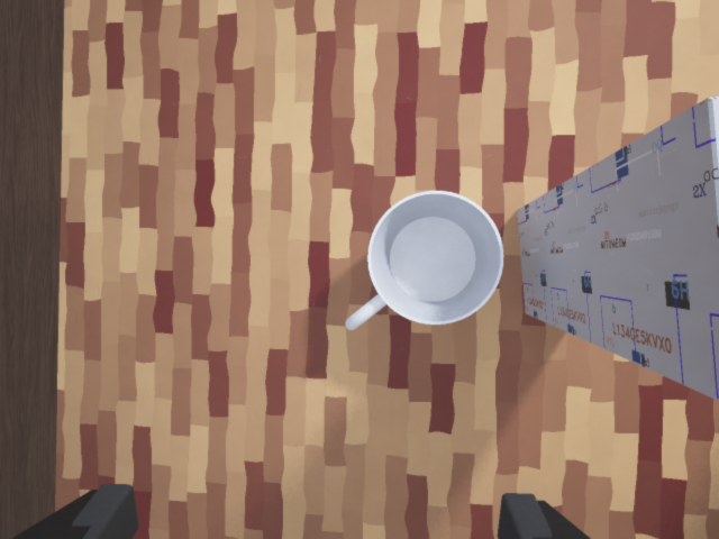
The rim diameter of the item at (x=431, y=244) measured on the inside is 8.9 cm.
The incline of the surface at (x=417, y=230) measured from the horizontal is 0 degrees.
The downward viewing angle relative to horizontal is 82 degrees.
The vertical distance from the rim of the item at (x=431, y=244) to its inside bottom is 7.1 cm.
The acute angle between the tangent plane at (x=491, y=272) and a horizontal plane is 83 degrees.
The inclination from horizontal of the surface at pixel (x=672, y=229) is 90 degrees.
